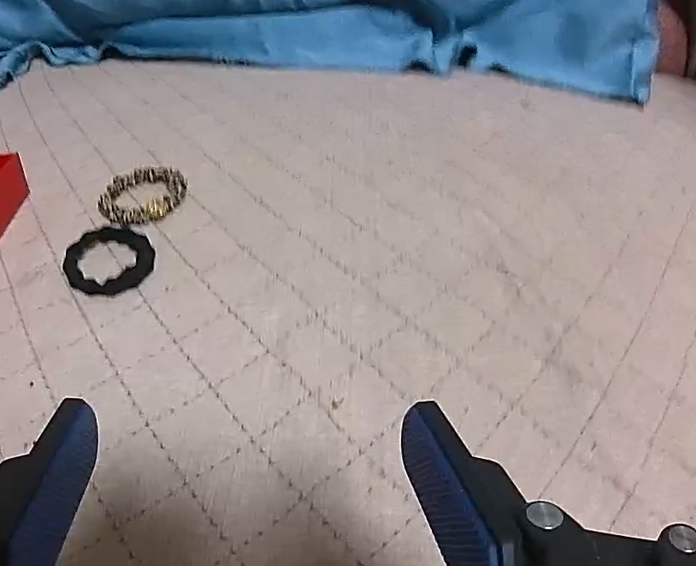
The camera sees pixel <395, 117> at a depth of 42.2cm.
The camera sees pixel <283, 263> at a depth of 29.2cm.
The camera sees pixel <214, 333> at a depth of 25.1cm.
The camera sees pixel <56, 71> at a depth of 52.4cm.
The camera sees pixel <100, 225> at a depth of 30.8cm.
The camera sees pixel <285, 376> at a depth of 23.5cm.
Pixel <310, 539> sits 17.6cm from the camera.
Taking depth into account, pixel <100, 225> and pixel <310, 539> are 23.7cm apart.
